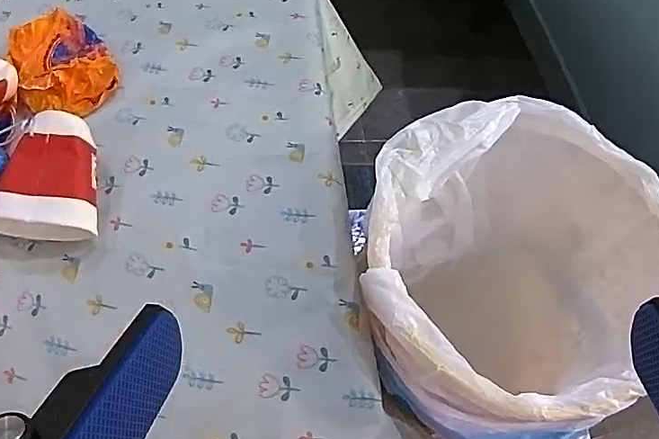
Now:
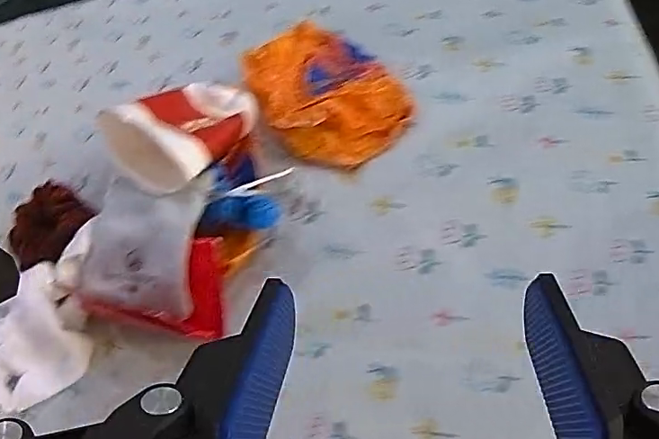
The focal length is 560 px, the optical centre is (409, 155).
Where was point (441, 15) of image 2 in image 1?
[163, 6]
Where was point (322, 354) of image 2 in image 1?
[32, 248]
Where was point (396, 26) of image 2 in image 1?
[127, 12]
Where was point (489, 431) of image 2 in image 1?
[138, 305]
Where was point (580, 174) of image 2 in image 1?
[234, 128]
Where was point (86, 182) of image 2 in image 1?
out of view
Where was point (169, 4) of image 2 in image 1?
out of view
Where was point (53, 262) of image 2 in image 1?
out of view
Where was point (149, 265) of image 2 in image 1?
out of view
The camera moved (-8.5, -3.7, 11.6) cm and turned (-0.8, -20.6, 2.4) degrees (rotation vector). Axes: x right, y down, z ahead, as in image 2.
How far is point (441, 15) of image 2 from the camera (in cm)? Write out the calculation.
In image 1: (163, 6)
Lens distortion: too large to triangulate
Estimated depth ≈ 44.2 cm
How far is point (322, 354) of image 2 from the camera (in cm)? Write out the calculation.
In image 1: (32, 248)
Lens distortion: too large to triangulate
Estimated depth ≈ 27.9 cm
